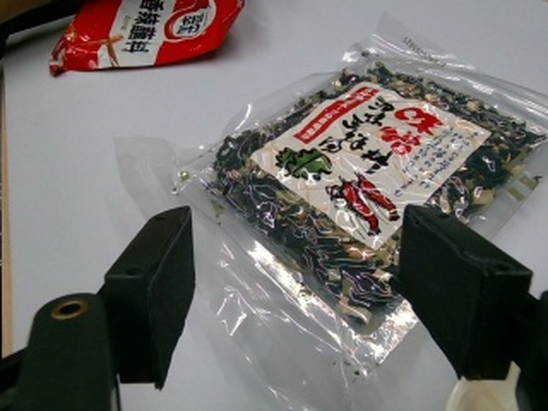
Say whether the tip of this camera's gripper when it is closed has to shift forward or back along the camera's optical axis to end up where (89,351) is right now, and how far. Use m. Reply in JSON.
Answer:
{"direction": "back", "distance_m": 0.058}

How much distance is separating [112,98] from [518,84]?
1.096 ft

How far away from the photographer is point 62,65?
36.9cm

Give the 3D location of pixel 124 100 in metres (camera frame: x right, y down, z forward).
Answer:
(-0.134, -0.094, 0.328)

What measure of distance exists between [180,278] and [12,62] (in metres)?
0.443

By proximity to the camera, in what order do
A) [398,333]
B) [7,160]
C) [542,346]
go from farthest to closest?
1. [7,160]
2. [398,333]
3. [542,346]

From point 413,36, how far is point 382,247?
0.215m

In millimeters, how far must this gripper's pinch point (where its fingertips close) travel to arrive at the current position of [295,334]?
81

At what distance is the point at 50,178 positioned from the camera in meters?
0.273

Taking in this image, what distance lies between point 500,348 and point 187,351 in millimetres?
146

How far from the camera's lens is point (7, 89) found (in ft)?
1.190

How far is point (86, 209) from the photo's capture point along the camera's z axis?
24.9cm

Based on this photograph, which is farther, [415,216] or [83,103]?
[83,103]

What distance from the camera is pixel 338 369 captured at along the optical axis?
16.2cm

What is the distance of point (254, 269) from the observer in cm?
19.7

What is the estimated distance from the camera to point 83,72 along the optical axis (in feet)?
1.203

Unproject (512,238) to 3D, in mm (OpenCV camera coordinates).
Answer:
(128, 18, 201)

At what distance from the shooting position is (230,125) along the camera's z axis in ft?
0.937

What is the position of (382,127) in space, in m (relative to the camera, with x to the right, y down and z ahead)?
(0.071, -0.051, 0.246)

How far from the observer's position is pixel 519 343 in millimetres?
68

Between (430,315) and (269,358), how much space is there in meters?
0.104

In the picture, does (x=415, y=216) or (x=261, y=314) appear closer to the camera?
(x=415, y=216)

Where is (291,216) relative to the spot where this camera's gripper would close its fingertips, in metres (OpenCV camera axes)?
(0.004, 0.000, 0.097)

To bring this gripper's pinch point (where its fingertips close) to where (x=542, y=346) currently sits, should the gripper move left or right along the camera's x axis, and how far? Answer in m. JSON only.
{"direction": "right", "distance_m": 0.038}

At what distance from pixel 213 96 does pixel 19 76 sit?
0.739ft

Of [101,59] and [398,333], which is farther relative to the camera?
[101,59]

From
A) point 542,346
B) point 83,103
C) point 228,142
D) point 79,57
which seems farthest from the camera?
point 79,57
